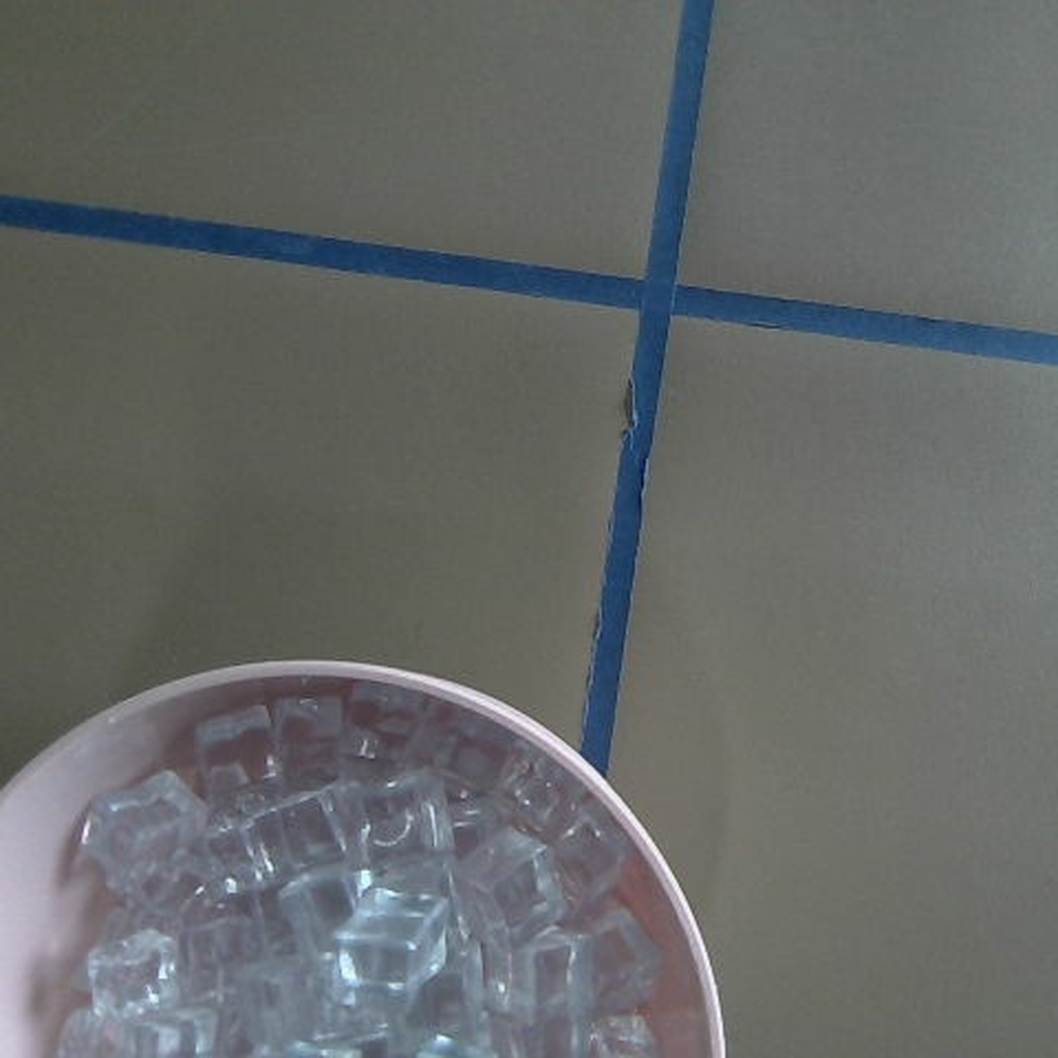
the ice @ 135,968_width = 2 centimetres
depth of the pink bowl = 28 centimetres
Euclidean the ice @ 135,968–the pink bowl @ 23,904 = 3 centimetres
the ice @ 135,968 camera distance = 28 centimetres
